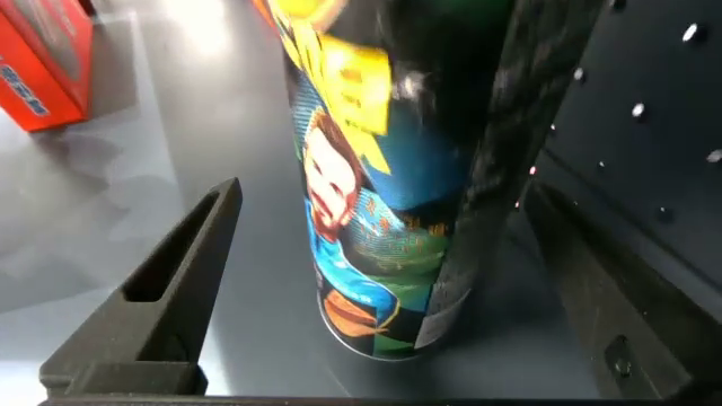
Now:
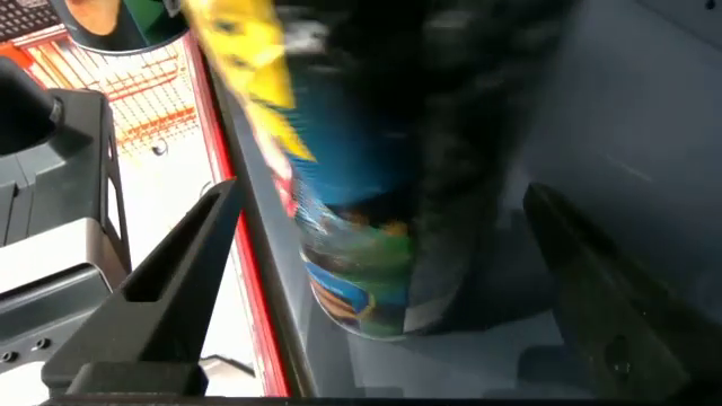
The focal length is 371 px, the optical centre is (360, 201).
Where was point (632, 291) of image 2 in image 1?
on the gripper
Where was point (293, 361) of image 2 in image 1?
out of view
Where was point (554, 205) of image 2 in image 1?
on the gripper
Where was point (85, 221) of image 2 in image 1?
out of view
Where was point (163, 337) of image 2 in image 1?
on the gripper
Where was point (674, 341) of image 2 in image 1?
on the gripper
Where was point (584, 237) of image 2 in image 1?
on the gripper
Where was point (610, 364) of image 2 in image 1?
on the gripper
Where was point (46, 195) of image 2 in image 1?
out of view
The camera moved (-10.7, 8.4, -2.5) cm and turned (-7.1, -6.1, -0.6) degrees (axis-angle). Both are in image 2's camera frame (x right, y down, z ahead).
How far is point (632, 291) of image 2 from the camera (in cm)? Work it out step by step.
In image 1: it moves with the camera, so can't triangulate
Depth by eye ≈ 7.7 cm
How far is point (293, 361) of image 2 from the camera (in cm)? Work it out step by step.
In image 1: out of view, so can't triangulate
Depth by eye ≈ 15.6 cm
